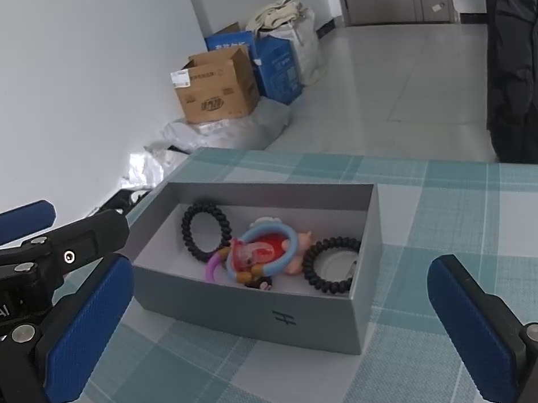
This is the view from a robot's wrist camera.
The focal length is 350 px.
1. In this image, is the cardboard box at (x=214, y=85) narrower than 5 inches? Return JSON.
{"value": false}
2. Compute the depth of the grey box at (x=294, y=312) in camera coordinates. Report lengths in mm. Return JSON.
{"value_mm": 175}
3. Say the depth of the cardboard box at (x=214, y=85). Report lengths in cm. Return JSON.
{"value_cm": 120.2}
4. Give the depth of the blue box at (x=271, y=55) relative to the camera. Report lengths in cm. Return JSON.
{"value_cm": 139.6}
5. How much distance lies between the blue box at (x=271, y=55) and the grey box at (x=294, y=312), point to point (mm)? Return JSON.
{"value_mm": 1316}
